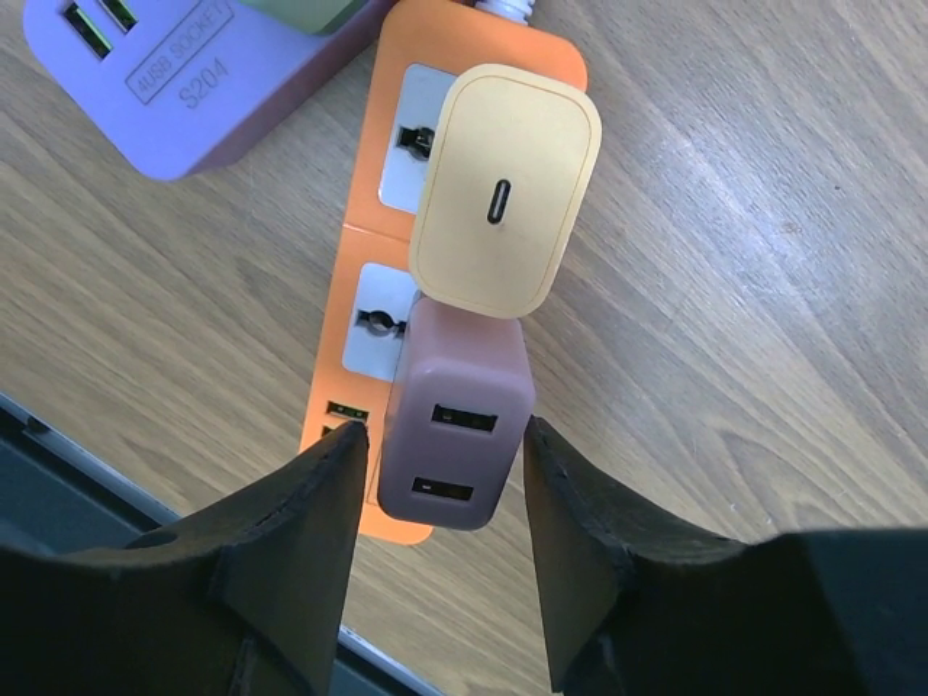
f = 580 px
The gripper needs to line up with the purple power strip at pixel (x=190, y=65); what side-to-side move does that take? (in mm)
left: 60 millimetres
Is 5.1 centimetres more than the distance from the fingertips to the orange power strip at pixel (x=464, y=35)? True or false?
false
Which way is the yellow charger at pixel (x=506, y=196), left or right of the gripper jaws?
right
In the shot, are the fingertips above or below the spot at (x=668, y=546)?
above
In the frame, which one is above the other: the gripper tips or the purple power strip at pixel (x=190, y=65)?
the purple power strip at pixel (x=190, y=65)
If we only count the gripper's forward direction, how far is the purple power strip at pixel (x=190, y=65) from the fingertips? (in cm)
around 5.8 centimetres
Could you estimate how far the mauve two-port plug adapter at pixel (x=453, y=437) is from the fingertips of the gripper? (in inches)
around 1.2 inches
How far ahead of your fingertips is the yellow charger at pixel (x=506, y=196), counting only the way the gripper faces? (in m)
around 0.006 metres
